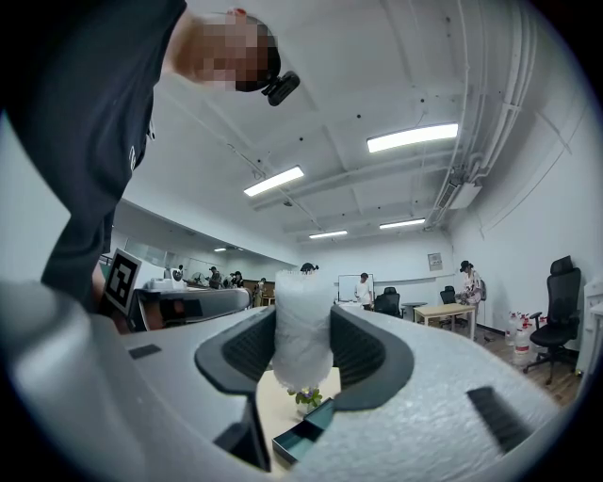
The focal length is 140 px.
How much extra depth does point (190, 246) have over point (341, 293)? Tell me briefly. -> The distance from the camera to point (190, 246) exceeds that to point (341, 293) by 4.9 feet.
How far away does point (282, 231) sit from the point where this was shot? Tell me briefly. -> The depth of point (282, 231) is 18.2 feet.
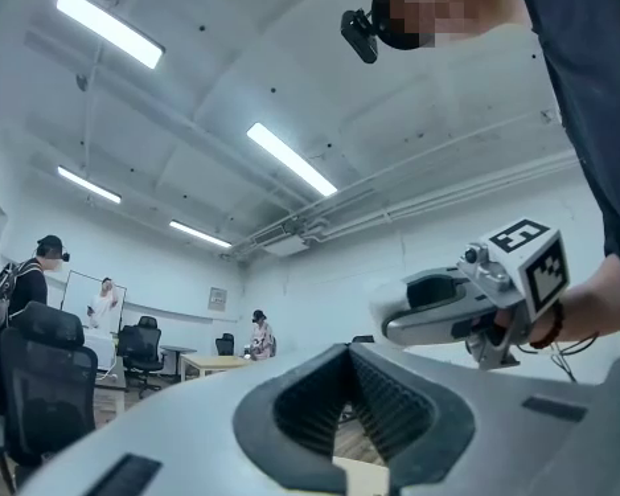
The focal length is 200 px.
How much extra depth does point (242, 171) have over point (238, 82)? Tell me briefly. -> The distance from the camera to point (242, 171) exceeds that to point (238, 82) by 3.5 feet.
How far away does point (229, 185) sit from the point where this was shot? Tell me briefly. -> The depth of point (229, 185) is 11.7 feet.
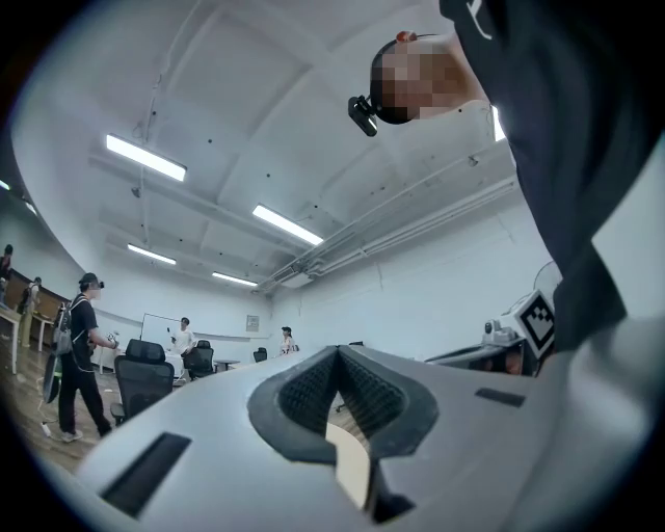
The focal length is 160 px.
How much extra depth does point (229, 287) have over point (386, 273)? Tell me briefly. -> The distance from the camera to point (229, 287) exceeds that to point (386, 273) by 5.2 feet.
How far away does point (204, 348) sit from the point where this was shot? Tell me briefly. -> The depth of point (204, 348) is 9.8 feet.
